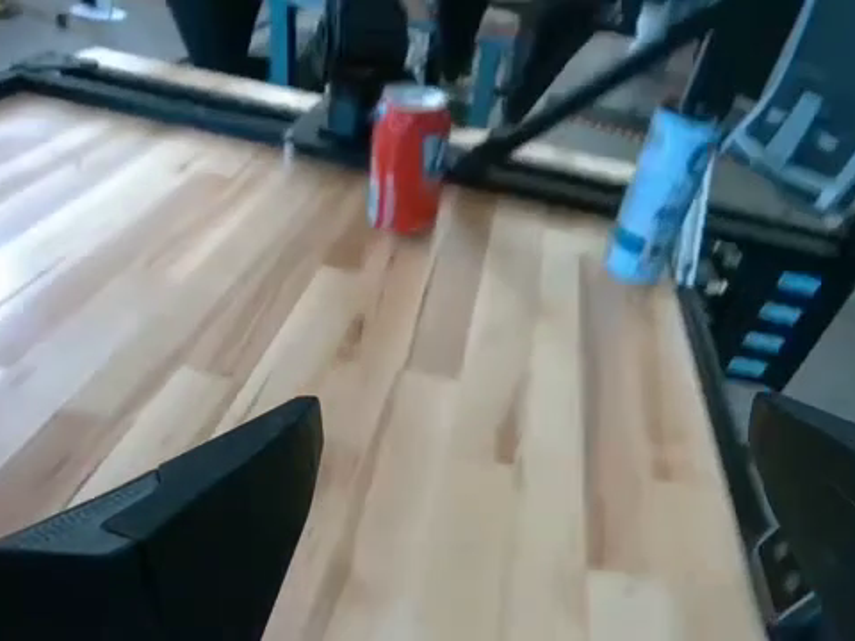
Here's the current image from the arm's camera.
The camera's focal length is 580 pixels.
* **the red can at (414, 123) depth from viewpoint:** 47.4 cm
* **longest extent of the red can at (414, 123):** 12.9 cm
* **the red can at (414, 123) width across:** 6.0 cm
